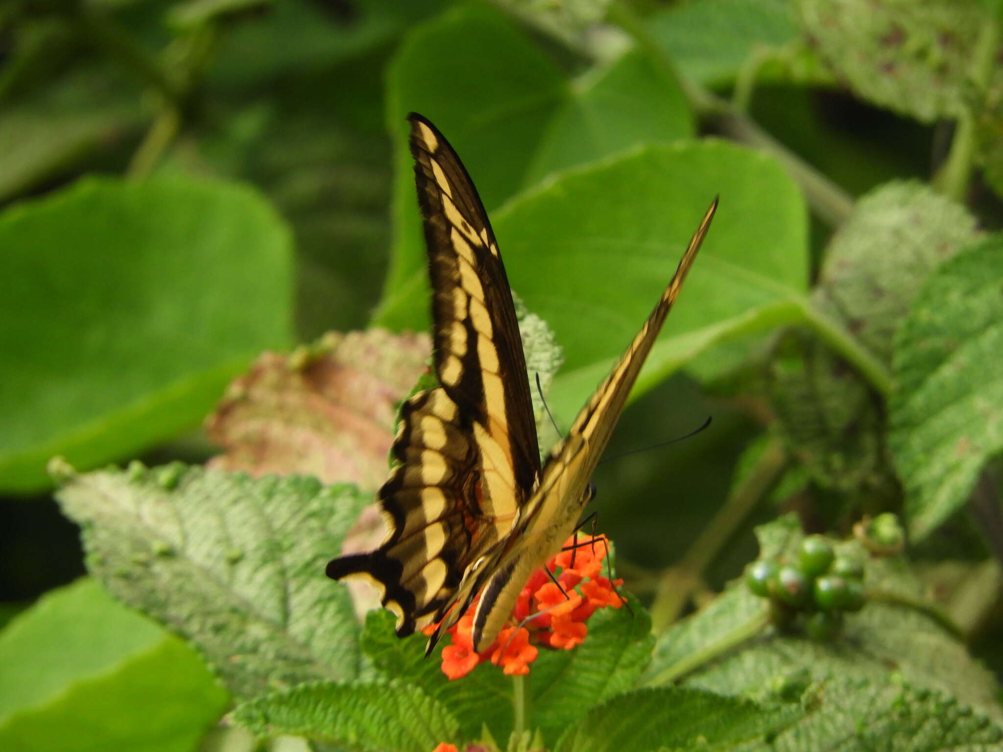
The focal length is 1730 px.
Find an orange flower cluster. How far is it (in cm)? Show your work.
Location: (538, 612)
Opposite edges: (446, 674), (607, 550)
Size in pixels = sqrt((607 - 446)**2 + (674 - 550)**2) = 203 px
Physical size ~ 2.6 cm
Distance = focal length * physical size / size in pixels = 1730 * 2.6 / 203 = 22.2 cm
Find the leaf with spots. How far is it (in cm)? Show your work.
Location: (227, 566)
Opposite edges: (56, 466), (357, 638)
Size in pixels = sqrt((357 - 56)**2 + (638 - 466)**2) = 347 px
Physical size ~ 5.2 cm
Distance = focal length * physical size / size in pixels = 1730 * 5.2 / 347 = 25.9 cm
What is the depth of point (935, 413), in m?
0.285
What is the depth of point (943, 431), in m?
0.283
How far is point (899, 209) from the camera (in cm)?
31.3
